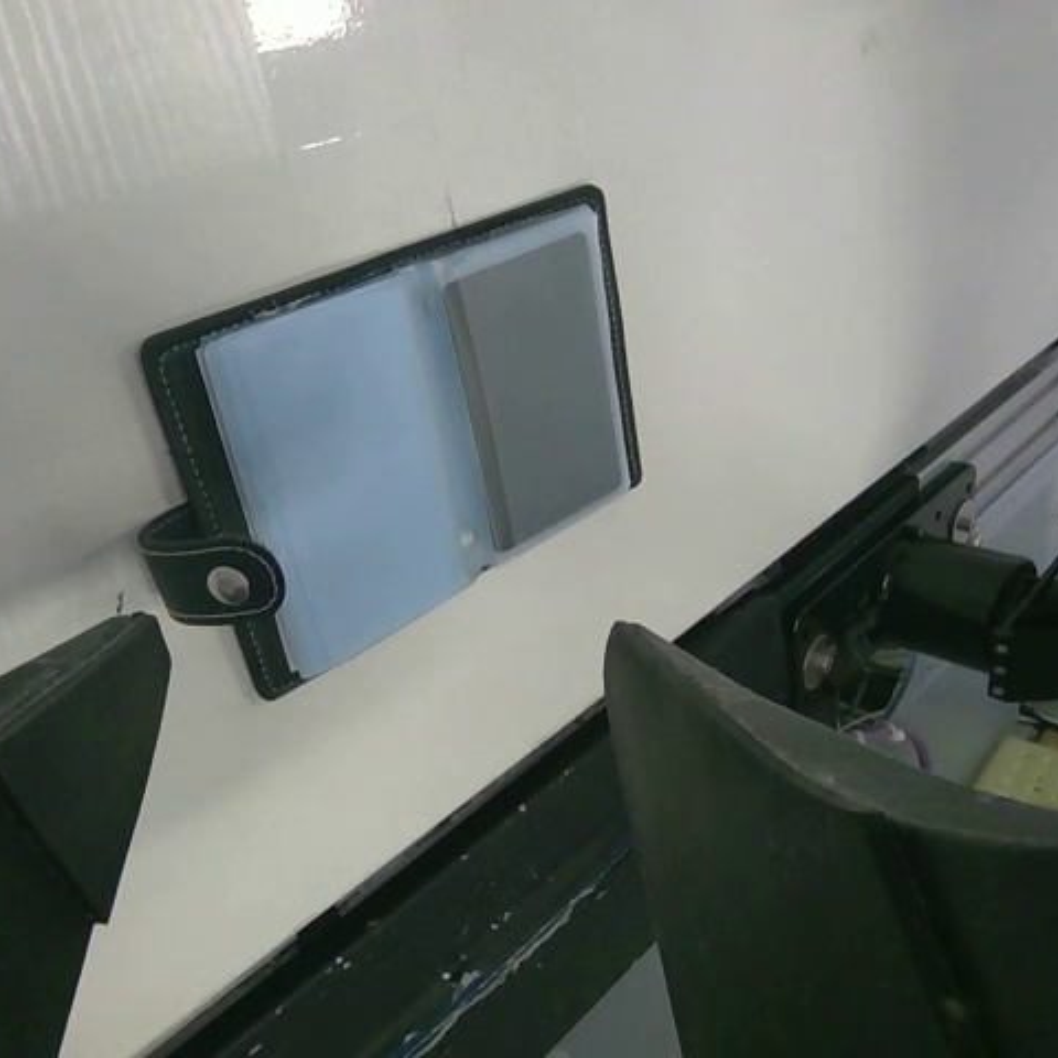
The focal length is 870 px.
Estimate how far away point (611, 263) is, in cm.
27.3
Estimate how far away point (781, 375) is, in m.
0.364
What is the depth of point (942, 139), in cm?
40.4
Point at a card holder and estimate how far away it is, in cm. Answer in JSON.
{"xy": [391, 424], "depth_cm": 23.4}
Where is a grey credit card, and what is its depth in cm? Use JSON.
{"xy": [527, 325], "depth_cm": 25.5}
